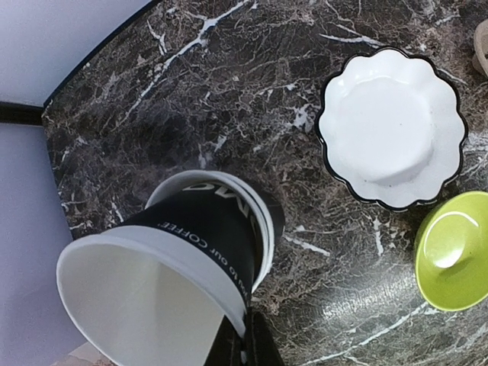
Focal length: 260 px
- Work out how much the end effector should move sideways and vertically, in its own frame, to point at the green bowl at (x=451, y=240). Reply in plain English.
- Move 21.4 cm to the right and 4.6 cm down.
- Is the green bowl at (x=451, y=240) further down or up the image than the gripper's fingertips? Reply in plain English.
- In the image, the green bowl at (x=451, y=240) appears further up.
